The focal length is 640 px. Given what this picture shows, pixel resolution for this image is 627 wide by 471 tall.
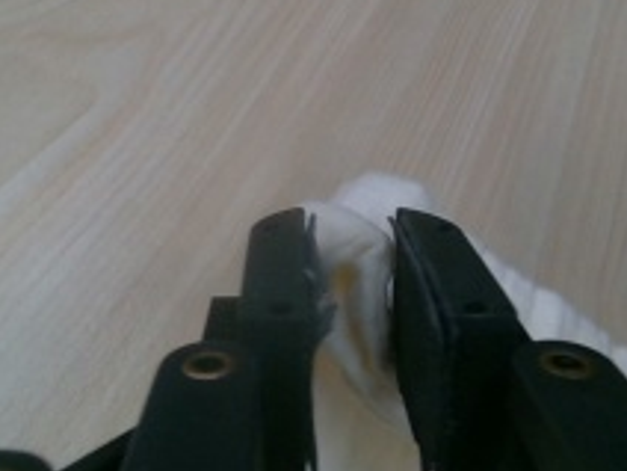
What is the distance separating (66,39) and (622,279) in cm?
17.3

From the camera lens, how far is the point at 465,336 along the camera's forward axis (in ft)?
0.241

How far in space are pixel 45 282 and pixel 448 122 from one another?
0.425 feet

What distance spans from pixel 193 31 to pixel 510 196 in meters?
0.105

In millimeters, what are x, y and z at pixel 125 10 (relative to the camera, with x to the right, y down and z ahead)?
(-52, -62, 173)

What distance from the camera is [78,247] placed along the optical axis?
135 mm

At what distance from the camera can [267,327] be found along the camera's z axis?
0.073 m

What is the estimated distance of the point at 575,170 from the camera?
8.47 inches

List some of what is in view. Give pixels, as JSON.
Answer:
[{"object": "towel", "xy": [377, 202]}]

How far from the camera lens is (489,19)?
24.1 centimetres

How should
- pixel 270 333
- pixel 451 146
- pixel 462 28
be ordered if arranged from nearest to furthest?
1. pixel 270 333
2. pixel 451 146
3. pixel 462 28

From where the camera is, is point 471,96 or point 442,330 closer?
point 442,330

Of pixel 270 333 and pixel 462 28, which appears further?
pixel 462 28

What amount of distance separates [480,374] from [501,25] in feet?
0.656

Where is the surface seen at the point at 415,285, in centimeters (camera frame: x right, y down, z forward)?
(1.3, 0.7, 8.6)

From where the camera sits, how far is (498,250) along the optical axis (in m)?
0.183

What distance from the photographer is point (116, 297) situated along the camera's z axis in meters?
0.133

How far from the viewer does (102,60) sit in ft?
0.532
